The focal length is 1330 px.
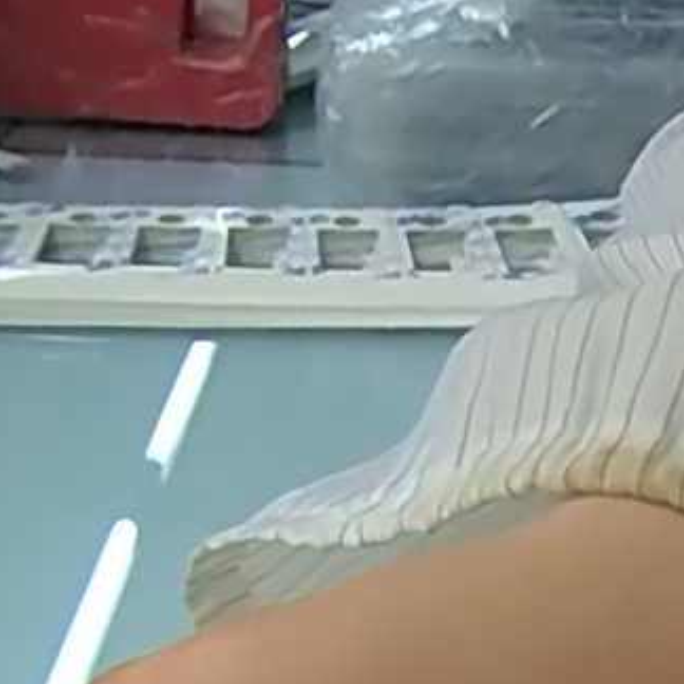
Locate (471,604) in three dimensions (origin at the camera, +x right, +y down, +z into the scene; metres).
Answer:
(0.014, 0.028, 0.142)

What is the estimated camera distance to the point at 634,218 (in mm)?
343

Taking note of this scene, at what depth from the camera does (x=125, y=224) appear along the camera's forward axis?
430 mm

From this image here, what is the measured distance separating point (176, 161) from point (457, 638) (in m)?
0.424

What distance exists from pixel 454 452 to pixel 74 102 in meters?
0.412

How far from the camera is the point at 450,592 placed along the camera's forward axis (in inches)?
5.66

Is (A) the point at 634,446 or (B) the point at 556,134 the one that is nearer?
(A) the point at 634,446

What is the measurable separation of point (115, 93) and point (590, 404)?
42.2cm

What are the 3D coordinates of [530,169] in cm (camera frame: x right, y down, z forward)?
(6.4, -5.8, 45.3)

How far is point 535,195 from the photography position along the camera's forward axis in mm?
453

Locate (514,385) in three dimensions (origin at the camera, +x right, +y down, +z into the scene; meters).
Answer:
(0.026, 0.007, 0.199)

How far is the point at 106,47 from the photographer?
0.554 meters

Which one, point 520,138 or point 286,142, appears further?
point 286,142

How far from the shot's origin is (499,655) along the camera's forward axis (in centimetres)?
13.6

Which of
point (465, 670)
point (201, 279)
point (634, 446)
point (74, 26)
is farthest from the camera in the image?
point (74, 26)

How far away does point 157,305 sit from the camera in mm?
387

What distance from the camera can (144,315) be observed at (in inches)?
15.19

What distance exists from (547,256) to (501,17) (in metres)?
0.082

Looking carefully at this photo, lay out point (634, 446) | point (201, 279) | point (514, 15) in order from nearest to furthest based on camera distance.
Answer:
point (634, 446) < point (201, 279) < point (514, 15)

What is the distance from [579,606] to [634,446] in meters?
0.027

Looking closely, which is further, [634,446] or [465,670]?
[634,446]

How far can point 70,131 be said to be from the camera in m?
0.575

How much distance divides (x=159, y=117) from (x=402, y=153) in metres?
0.149
